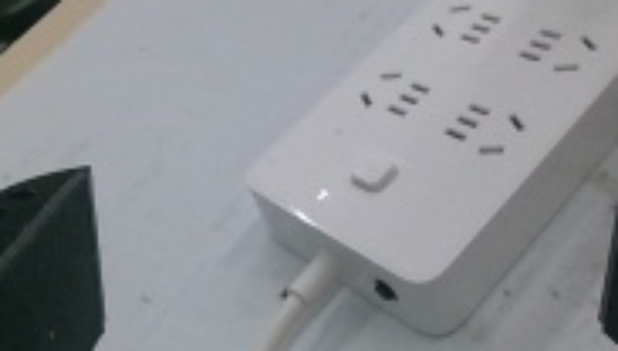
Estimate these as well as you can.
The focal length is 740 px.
From the camera's viewpoint, the farther of pixel (251, 275) and pixel (227, 106) is pixel (227, 106).
The real-world distance between pixel (292, 194) and pixel (305, 48) is approximately 127 millimeters.
Along the camera's viewing axis, pixel (55, 62) is 423 millimeters out.
Measured in 3D, the distance from pixel (227, 106) to pixel (336, 261) is 127 millimeters.
Of pixel (305, 48) and pixel (413, 285), the lower depth value goes to pixel (413, 285).
The camera's distance to pixel (292, 194) comes out to 246 millimeters.
